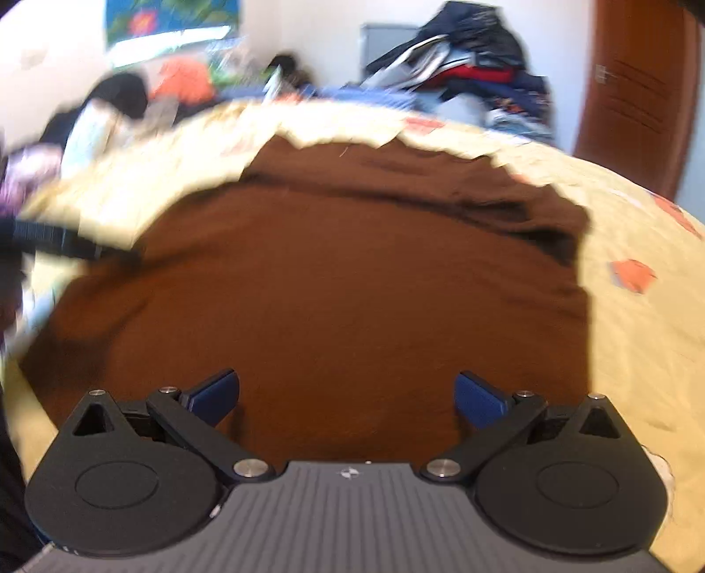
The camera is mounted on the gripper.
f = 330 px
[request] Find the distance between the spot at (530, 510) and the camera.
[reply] Close to 1.6 in.
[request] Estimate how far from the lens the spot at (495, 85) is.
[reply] 58.1 in from the camera.
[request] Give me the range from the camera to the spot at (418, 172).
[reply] It's roughly 14.5 in from the lens.
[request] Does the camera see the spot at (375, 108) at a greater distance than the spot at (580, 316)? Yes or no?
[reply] Yes
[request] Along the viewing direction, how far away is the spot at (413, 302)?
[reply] Close to 7.9 in.
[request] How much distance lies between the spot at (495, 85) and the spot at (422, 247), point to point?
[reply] I get 73.7 in.
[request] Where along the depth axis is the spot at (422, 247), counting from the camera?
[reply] Maybe 9.7 in.
